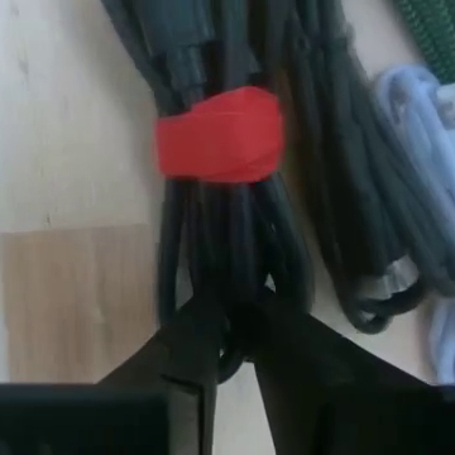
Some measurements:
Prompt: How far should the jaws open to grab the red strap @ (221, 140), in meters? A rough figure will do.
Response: Best guess: 0.02 m.

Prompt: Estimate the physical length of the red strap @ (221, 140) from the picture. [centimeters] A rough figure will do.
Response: About 3 cm.

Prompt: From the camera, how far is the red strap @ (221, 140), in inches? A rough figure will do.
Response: 4 in.

